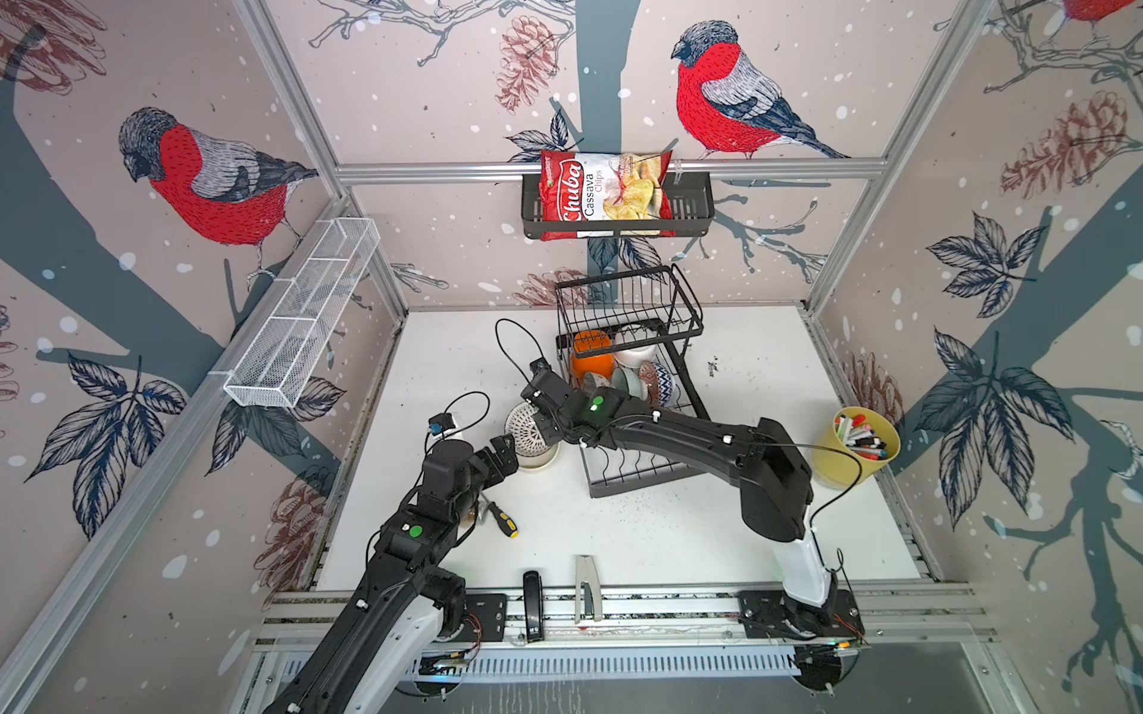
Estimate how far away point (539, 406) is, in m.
0.66
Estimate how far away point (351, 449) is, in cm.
101.7
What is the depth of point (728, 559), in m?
0.81
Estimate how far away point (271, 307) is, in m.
0.74
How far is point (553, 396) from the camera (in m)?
0.65
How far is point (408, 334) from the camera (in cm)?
119.9
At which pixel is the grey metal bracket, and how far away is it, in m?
(585, 569), 0.778 m
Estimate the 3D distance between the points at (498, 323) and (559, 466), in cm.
40.5
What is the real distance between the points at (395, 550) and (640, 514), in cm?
47.9
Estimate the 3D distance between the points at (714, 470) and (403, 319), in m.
1.03
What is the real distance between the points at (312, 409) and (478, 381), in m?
0.35
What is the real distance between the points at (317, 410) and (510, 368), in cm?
55.1
